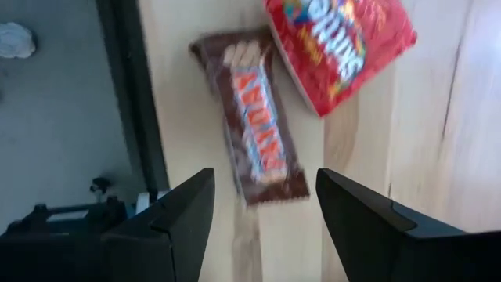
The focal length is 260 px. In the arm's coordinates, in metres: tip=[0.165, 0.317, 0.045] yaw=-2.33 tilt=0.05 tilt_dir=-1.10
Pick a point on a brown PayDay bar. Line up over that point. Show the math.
Brown PayDay bar: at (233, 54)
Where the gripper would land: (268, 158)
Gap right in the image: about -0.018 m
Gap up in the image: about 0.052 m
Image right, in the arm's axes = (cos(yaw), sin(yaw)) = (cos(-2.33), sin(-2.33)) = (-0.688, -0.725)
Image up, in the arm's axes = (-sin(yaw), cos(yaw)) = (0.725, -0.688)
Move = gap right * image right + gap up * image up = -0.018 * (-0.688, -0.725) + 0.052 * (0.725, -0.688) = (0.050, -0.023) m
Goal = tip + move = (0.165, 0.317) + (0.050, -0.023) = (0.215, 0.294) m
Length of the move = sqrt(0.050^2 + (-0.023)^2) = 0.055 m
Already lined up (within 0.02 m)? 0.055 >= 0.02, so no
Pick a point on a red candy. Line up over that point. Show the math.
Red candy: at (341, 37)
Where the gripper would land: (268, 158)
Gap right in the image: about 0.036 m
Gap up in the image: about 0.060 m
Image right, in the arm's axes = (cos(yaw), sin(yaw)) = (cos(-2.33), sin(-2.33)) = (-0.688, -0.725)
Image up, in the arm's axes = (-sin(yaw), cos(yaw)) = (0.725, -0.688)
Move = gap right * image right + gap up * image up = 0.036 * (-0.688, -0.725) + 0.060 * (0.725, -0.688) = (0.019, -0.067) m
Goal = tip + move = (0.165, 0.317) + (0.019, -0.067) = (0.184, 0.250) m
Length of the move = sqrt(0.019^2 + (-0.067)^2) = 0.070 m
Already lined up (within 0.02 m)? 0.070 >= 0.02, so no
